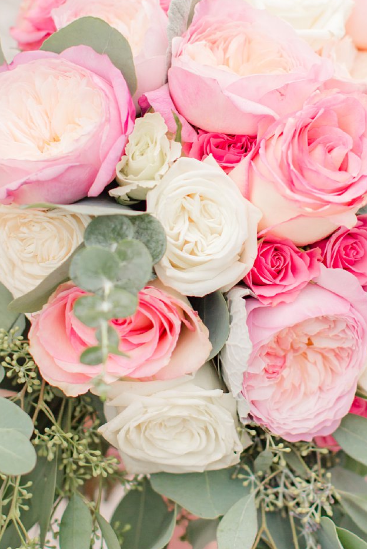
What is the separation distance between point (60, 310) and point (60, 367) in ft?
0.13

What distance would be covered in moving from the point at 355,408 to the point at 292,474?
77mm

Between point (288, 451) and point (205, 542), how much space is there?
139 millimetres

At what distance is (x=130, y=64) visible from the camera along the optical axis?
2.50 ft

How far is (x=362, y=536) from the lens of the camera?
3.06 ft

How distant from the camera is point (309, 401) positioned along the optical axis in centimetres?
78

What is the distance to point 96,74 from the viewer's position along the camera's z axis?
0.74m

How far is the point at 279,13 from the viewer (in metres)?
0.81

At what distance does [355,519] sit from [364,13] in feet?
1.37

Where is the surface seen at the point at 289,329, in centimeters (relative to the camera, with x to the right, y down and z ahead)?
(8, 4, 77)

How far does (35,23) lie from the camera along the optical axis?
878 mm

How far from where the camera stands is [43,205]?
74cm

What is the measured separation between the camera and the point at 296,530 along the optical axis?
0.86 meters

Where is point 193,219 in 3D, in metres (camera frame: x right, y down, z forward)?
(0.01, -0.04, 0.72)

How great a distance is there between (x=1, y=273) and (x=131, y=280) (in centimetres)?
14

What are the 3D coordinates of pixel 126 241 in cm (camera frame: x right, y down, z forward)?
(-4, -2, 69)

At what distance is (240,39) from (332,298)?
20cm

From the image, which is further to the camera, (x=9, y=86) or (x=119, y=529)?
(x=119, y=529)

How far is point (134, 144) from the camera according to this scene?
0.74 meters

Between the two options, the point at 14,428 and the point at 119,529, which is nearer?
the point at 14,428
